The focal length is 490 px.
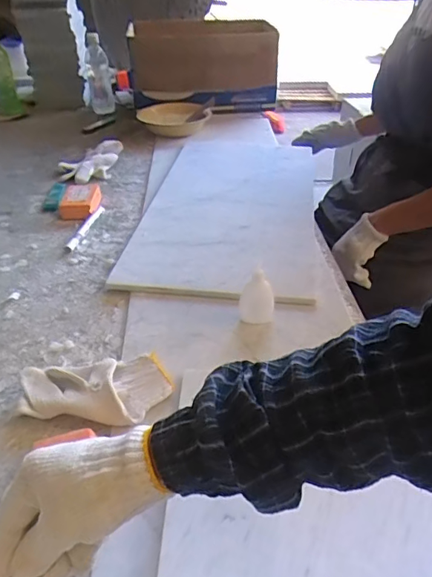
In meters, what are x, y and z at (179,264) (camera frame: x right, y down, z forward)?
(-0.056, -0.036, 0.748)

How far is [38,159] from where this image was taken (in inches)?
42.70

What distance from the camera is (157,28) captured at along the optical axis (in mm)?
1170

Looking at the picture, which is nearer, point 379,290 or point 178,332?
point 178,332

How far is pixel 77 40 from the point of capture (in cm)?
130.9

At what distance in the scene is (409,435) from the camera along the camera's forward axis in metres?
0.268

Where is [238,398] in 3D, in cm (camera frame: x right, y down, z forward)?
(1.4, 6.9, 30.4)

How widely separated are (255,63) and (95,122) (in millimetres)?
459

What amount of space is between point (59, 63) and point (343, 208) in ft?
2.851

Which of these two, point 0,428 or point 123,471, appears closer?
point 123,471

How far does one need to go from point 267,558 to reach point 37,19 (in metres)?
1.324

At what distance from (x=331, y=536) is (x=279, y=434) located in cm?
17.7

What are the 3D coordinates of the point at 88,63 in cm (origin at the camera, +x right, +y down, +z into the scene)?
(-34.2, -60.1, 132.2)

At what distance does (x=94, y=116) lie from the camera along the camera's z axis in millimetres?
1364

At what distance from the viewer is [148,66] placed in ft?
4.279

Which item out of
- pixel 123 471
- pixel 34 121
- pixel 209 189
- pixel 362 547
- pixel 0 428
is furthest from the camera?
pixel 34 121

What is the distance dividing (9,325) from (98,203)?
0.343 m

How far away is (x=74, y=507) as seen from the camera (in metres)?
0.310

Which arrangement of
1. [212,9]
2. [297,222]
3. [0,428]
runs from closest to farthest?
[0,428] < [297,222] < [212,9]

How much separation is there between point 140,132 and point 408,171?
629 millimetres

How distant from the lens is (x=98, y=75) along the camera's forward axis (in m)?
1.290

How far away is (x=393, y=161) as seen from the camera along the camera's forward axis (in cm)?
93.6

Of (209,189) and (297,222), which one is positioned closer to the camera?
(297,222)
